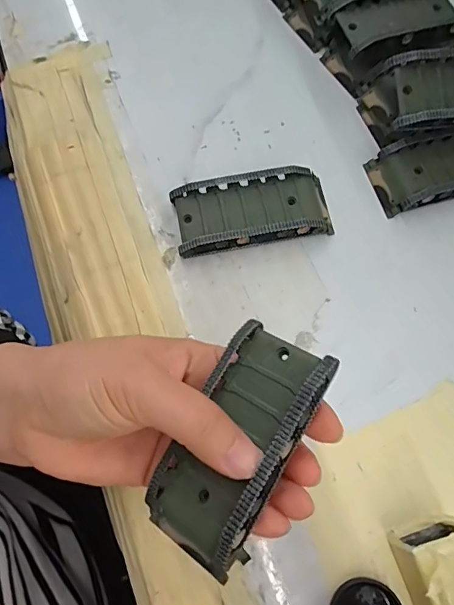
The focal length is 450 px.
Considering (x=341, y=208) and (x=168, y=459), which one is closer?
(x=168, y=459)

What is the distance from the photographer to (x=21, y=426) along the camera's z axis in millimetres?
189

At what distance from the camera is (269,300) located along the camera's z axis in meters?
0.274

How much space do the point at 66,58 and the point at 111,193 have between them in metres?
0.123

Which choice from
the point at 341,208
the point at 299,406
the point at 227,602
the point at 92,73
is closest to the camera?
the point at 299,406

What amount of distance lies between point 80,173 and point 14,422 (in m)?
0.171

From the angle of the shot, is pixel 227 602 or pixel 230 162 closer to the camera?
pixel 227 602

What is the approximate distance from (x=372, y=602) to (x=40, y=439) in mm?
180

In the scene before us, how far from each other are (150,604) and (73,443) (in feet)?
0.330

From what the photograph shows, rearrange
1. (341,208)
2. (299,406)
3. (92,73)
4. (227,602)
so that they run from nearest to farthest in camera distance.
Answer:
(299,406)
(227,602)
(341,208)
(92,73)

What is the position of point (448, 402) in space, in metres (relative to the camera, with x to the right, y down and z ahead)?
(0.126, 0.057, 0.256)

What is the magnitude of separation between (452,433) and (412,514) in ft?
0.162

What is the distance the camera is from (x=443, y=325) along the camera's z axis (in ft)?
0.889

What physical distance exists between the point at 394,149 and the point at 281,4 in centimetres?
15.7

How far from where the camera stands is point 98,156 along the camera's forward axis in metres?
0.301

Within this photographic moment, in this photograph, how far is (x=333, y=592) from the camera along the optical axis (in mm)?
225

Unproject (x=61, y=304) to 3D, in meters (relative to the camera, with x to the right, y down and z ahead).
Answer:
(-0.100, 0.001, 0.271)

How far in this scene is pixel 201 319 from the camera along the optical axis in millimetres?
270

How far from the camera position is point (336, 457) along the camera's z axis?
0.805ft

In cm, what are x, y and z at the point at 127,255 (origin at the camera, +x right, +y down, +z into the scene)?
(-6.1, -2.9, 27.6)

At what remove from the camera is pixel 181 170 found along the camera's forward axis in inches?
11.95

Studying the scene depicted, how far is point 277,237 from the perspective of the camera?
0.281 metres

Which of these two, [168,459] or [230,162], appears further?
[230,162]
